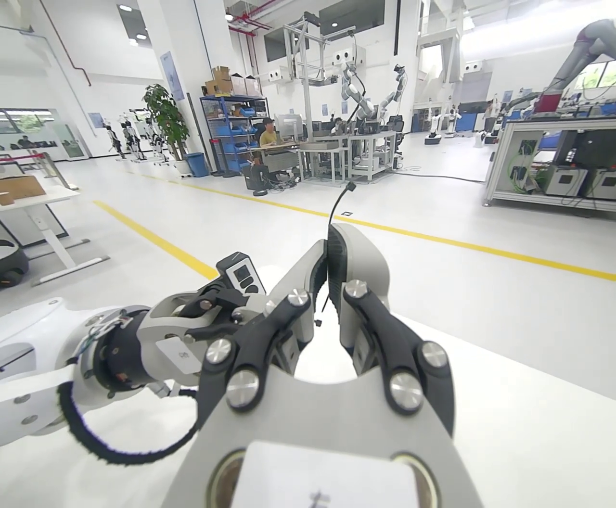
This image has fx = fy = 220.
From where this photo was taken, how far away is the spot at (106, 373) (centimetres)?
It's 16.4cm away.
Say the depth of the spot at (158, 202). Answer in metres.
The spot at (158, 202) sits about 3.532m away.
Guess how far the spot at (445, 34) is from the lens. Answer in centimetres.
Around 494.5cm.
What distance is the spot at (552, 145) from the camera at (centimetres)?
Around 273.9cm.
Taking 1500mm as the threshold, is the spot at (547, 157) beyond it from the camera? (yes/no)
Yes.
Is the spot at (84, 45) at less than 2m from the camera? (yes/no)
No.
